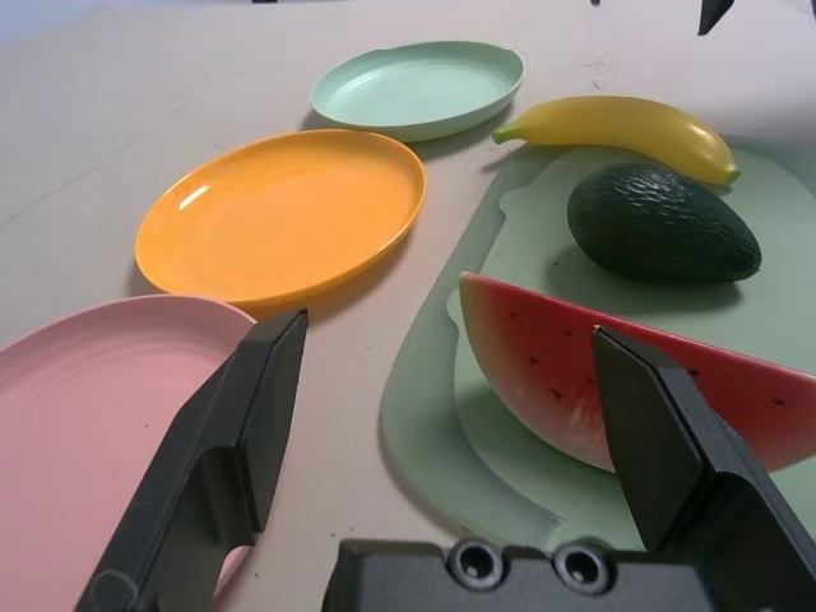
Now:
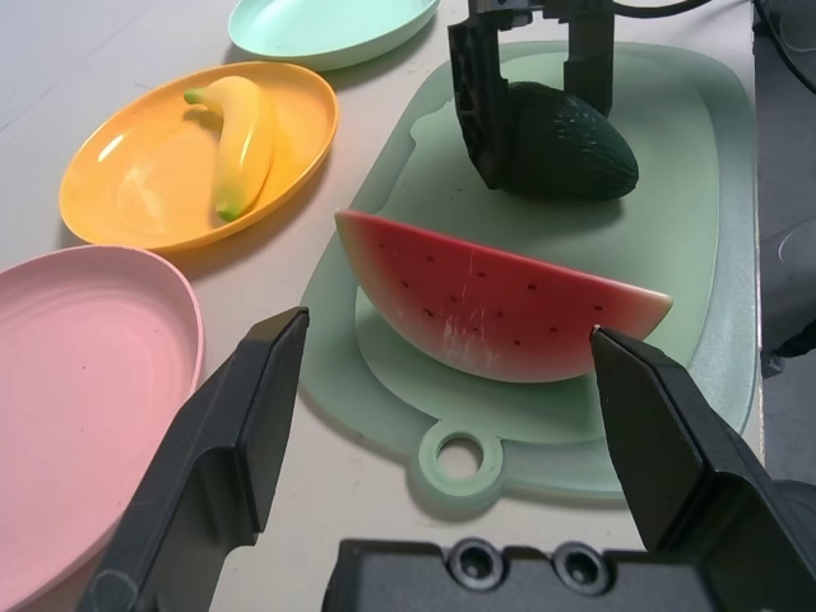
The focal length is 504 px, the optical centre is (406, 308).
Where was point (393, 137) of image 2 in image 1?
[481, 208]
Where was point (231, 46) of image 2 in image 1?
[311, 114]
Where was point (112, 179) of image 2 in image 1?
[192, 230]
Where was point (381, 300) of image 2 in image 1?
[499, 376]
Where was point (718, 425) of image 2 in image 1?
on the gripper
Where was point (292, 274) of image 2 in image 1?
[379, 340]
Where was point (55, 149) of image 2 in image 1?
[135, 199]
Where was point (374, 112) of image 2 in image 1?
[459, 184]
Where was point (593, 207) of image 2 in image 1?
[709, 292]
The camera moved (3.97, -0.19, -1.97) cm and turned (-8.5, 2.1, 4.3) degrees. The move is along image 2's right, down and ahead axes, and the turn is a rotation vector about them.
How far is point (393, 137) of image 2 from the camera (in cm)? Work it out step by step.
Match in image 1: (481, 208)
Lens distortion: small
With the camera's turn undone = (481, 208) rotated by (8.5, -2.1, -4.3) degrees = (454, 123)
Shift in x = 454 - 393 = 61 px
Pixels from centre = 454 - 406 = 48 px
Depth = (focal length · move right - pixels from centre · move ahead) / shift = (504 · 3.97 - 48 · (-1.97)) / 61 = (2000.88 - (-94.56)) / 61 = 2095.44 / 61 = 34.4 cm
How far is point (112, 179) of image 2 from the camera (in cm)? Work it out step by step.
Match in image 1: (192, 230)
Lens distortion: small
With the camera's turn undone = (192, 230) rotated by (8.5, -2.1, -4.3) degrees = (154, 167)
Shift in x = 154 - 112 = 42 px
Pixels from centre = 154 - 406 = -252 px
Depth = (focal length · move right - pixels from centre · move ahead) / shift = (504 · 3.97 - (-252) · (-1.97)) / 42 = (2000.88 - 496.44) / 42 = 1504.44 / 42 = 35.8 cm
